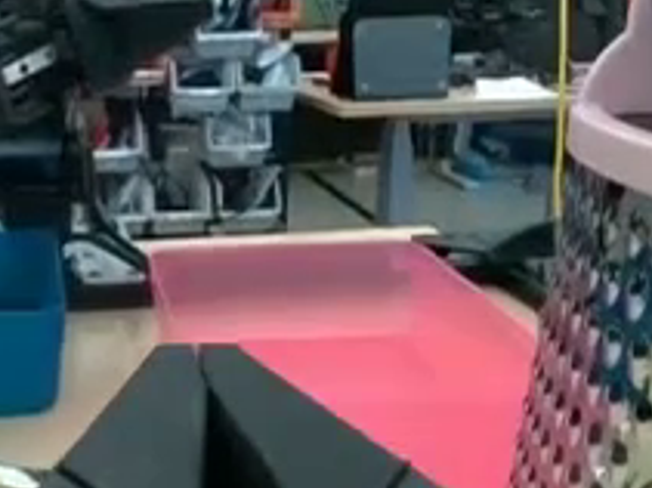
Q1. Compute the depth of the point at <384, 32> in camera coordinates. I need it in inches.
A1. Approximately 88.4 inches.

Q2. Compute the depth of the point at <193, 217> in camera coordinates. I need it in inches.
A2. Approximately 90.1 inches.

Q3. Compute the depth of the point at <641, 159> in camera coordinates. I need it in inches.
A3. Approximately 12.0 inches.

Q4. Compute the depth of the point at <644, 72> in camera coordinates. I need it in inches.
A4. Approximately 14.5 inches.

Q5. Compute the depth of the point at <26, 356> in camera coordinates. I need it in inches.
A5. Approximately 21.9 inches.

